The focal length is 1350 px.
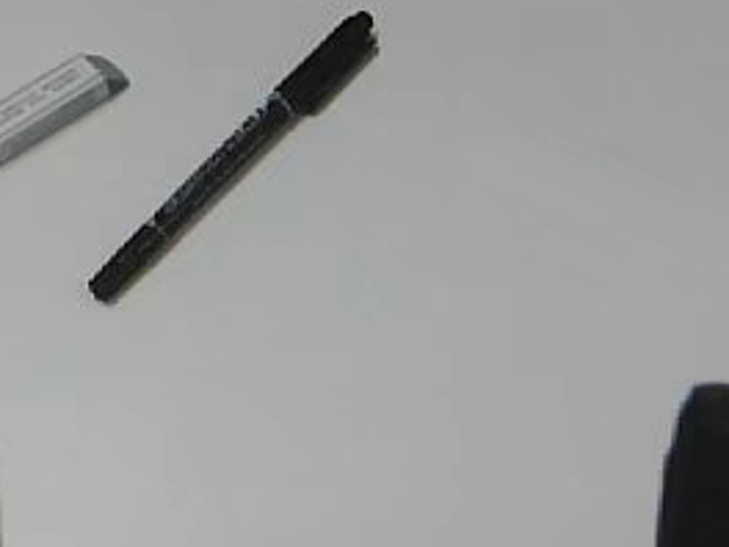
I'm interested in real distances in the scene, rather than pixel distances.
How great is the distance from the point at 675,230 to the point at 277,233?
12.5 centimetres

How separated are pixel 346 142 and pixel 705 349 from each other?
13.1cm

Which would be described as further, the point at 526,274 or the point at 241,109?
the point at 241,109

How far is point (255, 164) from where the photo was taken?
43.8 centimetres

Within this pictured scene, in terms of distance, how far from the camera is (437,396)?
394 millimetres

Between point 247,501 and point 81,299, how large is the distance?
84 millimetres

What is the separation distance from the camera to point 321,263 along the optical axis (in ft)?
1.373

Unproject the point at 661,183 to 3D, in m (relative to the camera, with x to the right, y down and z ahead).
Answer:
(0.095, -0.029, 0.435)

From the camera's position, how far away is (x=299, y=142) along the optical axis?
1.455 feet

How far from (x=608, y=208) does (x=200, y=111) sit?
13.8 cm

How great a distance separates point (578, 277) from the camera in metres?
0.416

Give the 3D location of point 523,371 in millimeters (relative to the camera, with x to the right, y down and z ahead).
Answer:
(46, 29, 398)

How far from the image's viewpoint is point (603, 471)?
1.253 feet

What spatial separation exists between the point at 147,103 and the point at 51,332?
0.299 feet

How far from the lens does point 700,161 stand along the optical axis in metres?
0.440

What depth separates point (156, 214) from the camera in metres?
0.419

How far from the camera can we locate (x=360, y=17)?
0.461m

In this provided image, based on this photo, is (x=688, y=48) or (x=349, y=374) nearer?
(x=349, y=374)

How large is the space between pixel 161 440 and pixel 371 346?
2.64 inches

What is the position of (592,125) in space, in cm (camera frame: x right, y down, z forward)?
(7.6, -4.9, 44.8)
